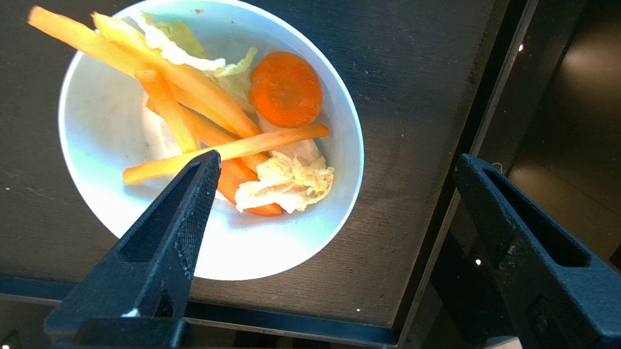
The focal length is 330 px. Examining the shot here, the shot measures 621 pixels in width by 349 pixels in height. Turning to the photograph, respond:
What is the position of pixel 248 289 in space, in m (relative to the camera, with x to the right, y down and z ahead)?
(-0.042, 0.077, 0.222)

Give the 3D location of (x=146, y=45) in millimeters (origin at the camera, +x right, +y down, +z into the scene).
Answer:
(-59, -47, 120)

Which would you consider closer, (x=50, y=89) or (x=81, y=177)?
(x=81, y=177)

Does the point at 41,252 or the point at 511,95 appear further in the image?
the point at 41,252

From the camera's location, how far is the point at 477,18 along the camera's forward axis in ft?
0.49

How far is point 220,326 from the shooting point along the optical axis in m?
0.22

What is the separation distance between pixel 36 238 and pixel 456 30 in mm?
271

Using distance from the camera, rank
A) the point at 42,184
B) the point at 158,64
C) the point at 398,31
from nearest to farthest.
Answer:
the point at 158,64 < the point at 398,31 < the point at 42,184

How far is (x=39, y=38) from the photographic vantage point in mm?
159

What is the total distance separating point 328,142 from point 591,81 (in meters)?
0.14

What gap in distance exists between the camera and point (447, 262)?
0.21m

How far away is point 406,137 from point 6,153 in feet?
0.73

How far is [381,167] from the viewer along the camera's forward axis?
183 mm

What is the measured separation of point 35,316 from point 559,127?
362mm

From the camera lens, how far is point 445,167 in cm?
18.0

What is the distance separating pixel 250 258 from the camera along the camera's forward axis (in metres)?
0.16

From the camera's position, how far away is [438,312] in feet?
0.76
